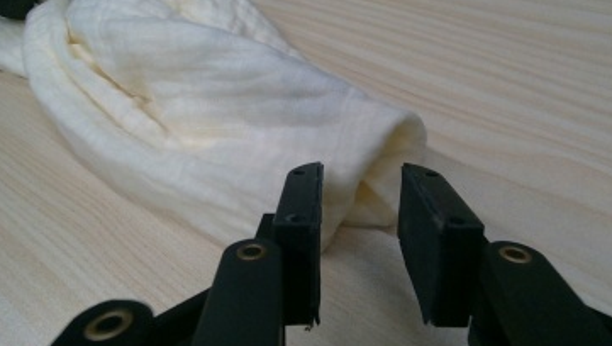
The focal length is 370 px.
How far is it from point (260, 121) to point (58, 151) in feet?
0.34

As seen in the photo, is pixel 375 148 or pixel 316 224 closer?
pixel 316 224

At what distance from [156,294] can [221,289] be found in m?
0.08

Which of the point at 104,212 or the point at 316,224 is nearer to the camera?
the point at 316,224

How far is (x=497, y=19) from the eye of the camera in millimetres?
171

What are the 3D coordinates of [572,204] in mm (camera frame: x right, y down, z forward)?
(94, 11, 125)

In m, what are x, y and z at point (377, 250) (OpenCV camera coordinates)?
(0.025, 0.027, 0.127)

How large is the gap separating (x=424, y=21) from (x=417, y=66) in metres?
0.03

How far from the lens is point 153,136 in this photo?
14.2 centimetres

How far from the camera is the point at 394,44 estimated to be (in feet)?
0.56

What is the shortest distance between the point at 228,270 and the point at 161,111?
0.330 feet

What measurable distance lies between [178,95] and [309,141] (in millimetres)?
60

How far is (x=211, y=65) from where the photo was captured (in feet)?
0.43

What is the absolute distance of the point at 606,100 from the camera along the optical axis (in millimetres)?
142

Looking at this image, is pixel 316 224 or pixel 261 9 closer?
pixel 316 224

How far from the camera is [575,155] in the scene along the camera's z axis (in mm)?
133

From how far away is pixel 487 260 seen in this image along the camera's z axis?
0.216 ft

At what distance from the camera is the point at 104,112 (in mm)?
159

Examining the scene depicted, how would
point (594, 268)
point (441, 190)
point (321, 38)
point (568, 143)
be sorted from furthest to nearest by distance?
point (321, 38), point (568, 143), point (594, 268), point (441, 190)

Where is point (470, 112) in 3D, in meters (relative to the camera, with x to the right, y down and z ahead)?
(0.068, -0.025, 0.149)

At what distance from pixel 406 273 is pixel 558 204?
60mm

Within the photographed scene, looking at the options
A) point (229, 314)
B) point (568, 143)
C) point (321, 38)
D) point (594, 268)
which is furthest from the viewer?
point (321, 38)

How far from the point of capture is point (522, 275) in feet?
0.20
